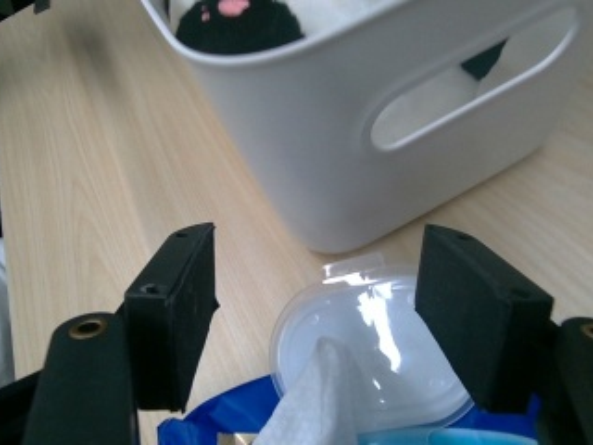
Q: So how far away from us is point (100, 258) in this picture? No need to be exact. Don't use digits.
A: two hundred seventy-seven millimetres
Q: Which of point (104, 39) and point (225, 212) is at the front, depth-wise?
A: point (225, 212)
Q: How far back from the lens is point (45, 190)? No need to be exact. Don't use digits.
A: three hundred twenty-seven millimetres
Q: How much larger is the depth of point (0, 115) than that of point (430, 366)? No need to be exact. Don't use digits.
A: two hundred forty-two millimetres
Q: how far away is point (215, 175) from the camera in this shot
No need to be exact. Don't use digits.
A: two hundred ninety-one millimetres
